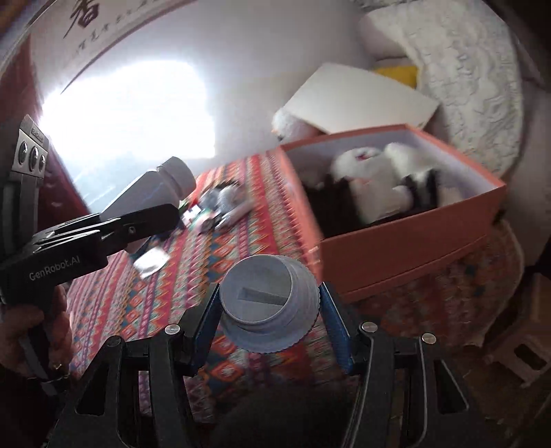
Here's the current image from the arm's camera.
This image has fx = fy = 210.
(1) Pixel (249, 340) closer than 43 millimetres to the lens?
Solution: No.
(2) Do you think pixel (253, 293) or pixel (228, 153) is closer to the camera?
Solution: pixel (253, 293)
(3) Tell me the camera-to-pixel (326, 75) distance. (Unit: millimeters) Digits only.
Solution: 612
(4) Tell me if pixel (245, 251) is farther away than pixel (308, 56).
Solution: No.
